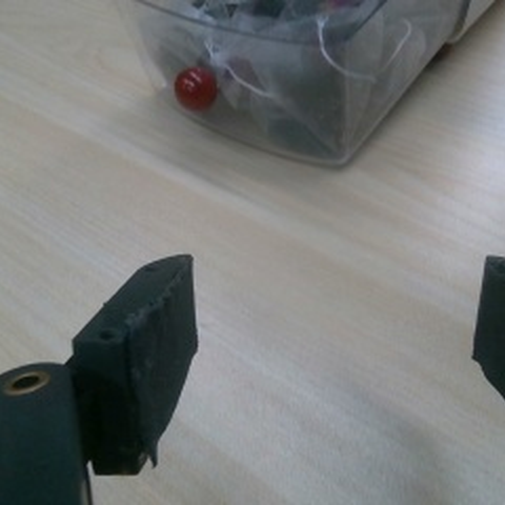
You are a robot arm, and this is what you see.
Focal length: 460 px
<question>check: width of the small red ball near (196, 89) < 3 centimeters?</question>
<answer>Yes.</answer>
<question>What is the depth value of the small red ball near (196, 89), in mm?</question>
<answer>Depth: 182 millimeters.</answer>
